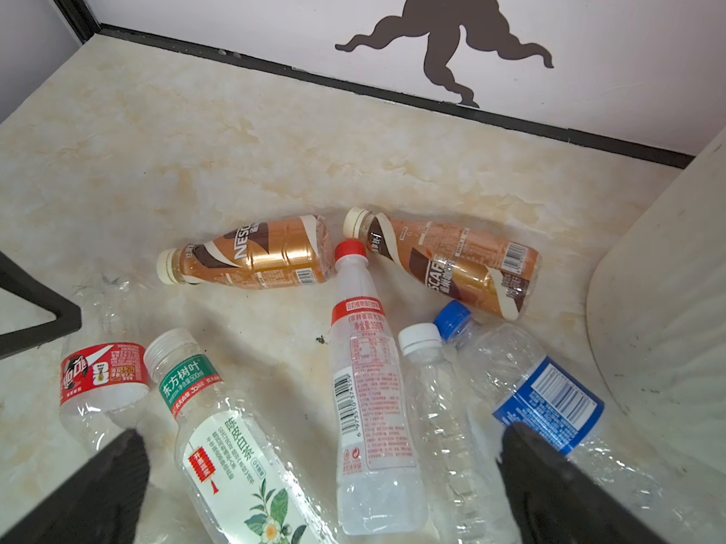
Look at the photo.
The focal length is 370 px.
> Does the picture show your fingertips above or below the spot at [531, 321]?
Below.
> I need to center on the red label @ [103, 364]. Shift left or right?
Left.
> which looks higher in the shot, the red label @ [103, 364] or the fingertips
The red label @ [103, 364].
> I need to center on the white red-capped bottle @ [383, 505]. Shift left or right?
Right.
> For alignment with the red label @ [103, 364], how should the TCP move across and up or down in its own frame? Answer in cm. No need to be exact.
Left by 16 cm, then down by 12 cm.
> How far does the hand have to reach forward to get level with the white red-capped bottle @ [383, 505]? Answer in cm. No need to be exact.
6 cm.
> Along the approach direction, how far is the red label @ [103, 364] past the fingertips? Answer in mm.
147 mm.
